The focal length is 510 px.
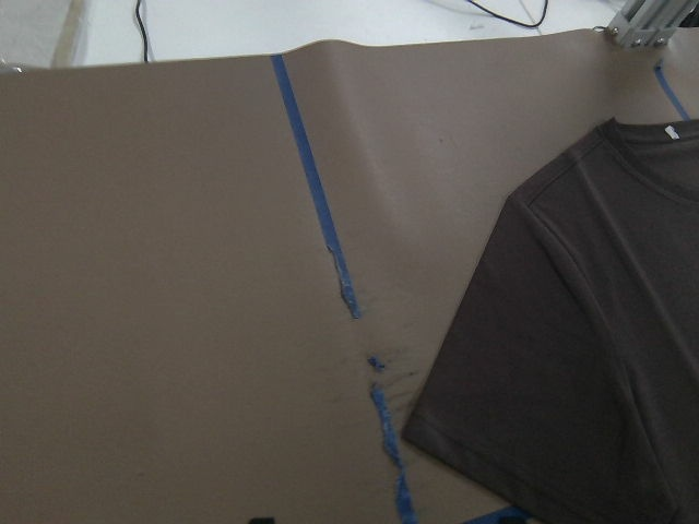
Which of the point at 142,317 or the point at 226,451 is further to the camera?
the point at 142,317

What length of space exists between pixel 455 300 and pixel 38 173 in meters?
0.31

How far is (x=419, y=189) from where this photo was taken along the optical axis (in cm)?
41.4

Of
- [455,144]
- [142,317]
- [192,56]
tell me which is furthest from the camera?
[192,56]

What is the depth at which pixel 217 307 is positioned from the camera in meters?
0.34

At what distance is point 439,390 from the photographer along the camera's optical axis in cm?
34.2

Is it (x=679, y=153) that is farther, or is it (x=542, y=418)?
(x=679, y=153)

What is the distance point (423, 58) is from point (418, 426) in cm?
34.1

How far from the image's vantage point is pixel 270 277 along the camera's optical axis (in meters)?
0.36

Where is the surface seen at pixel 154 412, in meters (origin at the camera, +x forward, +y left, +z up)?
(0.305, 0.117, -0.088)

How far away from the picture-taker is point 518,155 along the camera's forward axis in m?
0.45

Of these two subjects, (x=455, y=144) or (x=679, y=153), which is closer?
(x=455, y=144)

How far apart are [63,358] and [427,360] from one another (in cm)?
23.2

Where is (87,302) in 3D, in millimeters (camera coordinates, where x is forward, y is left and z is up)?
(327, 169, -24)

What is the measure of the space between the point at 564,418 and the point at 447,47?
35.6cm

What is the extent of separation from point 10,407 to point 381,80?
37.8 centimetres

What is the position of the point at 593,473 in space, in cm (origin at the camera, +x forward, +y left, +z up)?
(33.5, -16.1, -13.8)

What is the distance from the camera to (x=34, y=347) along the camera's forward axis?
30.9cm

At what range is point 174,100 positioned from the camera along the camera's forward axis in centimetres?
41.1

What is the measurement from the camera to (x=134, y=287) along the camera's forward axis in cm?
33.6

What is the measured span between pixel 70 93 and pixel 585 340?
1.440 ft

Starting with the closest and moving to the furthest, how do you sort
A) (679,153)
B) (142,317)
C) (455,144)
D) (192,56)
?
1. (142,317)
2. (455,144)
3. (679,153)
4. (192,56)

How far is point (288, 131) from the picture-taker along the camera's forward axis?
0.42 meters
